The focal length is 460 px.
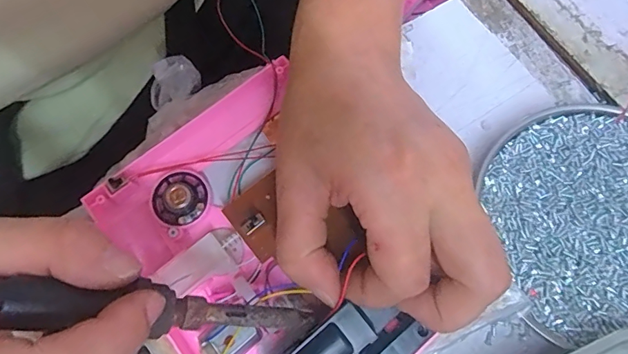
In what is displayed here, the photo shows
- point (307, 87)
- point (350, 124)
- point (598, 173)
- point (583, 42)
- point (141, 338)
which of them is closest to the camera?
point (141, 338)

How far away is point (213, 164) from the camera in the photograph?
10.01 inches

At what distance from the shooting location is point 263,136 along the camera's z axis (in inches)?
10.21

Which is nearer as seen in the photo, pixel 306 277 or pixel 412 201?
pixel 412 201

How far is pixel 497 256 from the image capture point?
0.169 m

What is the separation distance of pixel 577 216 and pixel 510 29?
134mm

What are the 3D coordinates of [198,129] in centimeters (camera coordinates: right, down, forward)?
(-6.5, -2.7, 25.8)

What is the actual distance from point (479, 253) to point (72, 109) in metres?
0.299

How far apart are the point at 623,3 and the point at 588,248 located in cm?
17.4

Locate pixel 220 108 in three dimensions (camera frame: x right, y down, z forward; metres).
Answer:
(-0.053, -0.040, 0.261)

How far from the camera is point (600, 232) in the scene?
25.4 centimetres

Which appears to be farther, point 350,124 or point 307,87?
point 307,87

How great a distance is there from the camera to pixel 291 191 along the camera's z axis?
0.642ft

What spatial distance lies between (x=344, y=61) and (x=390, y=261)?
0.089 meters

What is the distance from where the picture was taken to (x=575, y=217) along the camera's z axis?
0.844ft

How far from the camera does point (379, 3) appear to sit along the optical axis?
223mm

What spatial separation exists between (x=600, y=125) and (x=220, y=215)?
22.3 cm

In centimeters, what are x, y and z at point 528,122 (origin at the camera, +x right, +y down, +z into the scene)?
(12.9, -3.3, 26.7)

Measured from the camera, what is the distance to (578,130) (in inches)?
10.27

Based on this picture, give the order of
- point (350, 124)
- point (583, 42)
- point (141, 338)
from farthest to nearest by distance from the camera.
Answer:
1. point (583, 42)
2. point (350, 124)
3. point (141, 338)

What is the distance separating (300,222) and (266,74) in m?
0.104

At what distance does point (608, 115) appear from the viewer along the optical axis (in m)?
0.259
